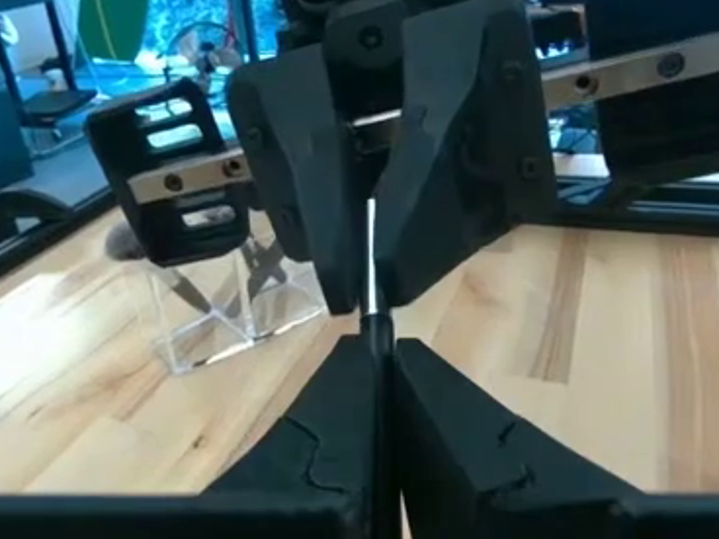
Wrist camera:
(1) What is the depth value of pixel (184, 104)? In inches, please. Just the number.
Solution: 8
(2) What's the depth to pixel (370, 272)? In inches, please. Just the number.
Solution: 6
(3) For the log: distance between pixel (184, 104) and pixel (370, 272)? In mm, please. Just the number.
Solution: 96
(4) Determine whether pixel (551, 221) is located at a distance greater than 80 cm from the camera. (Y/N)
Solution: N
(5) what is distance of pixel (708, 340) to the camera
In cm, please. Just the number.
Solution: 42
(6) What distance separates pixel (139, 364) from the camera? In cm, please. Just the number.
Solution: 44
